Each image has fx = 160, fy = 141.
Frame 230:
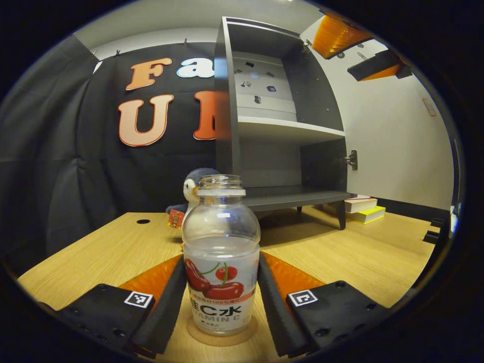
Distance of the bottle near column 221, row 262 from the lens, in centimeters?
about 9.7 centimetres
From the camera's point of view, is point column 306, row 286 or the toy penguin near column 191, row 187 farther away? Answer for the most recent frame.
the toy penguin near column 191, row 187
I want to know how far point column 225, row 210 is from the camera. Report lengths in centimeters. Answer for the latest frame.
about 11.6 centimetres
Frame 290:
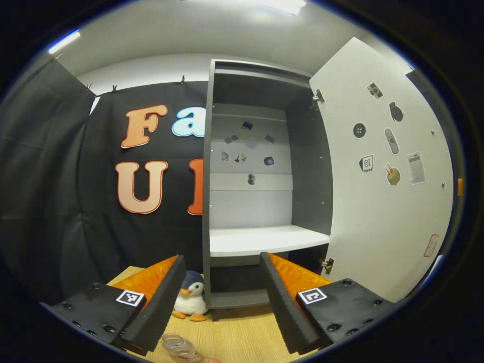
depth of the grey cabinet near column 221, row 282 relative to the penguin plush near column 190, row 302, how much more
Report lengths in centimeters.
about 10.8 centimetres
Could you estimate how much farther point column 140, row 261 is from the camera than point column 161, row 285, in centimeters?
about 59.3 centimetres
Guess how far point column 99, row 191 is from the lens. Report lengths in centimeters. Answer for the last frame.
about 65.9 centimetres
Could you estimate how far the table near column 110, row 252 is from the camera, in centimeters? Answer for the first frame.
about 27.2 centimetres
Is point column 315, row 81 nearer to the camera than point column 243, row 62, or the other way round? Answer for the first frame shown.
point column 315, row 81
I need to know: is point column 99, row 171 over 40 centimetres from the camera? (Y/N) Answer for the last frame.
Y
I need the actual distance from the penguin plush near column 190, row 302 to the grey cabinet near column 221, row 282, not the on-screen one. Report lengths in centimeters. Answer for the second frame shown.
about 14.0 centimetres
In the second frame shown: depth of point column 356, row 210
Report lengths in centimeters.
about 31.9 centimetres
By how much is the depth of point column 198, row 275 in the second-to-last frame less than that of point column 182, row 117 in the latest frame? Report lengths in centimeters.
70.9 centimetres
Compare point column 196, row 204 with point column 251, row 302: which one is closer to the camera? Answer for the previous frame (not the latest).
point column 251, row 302
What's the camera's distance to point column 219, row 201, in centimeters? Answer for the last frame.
about 61.0 centimetres
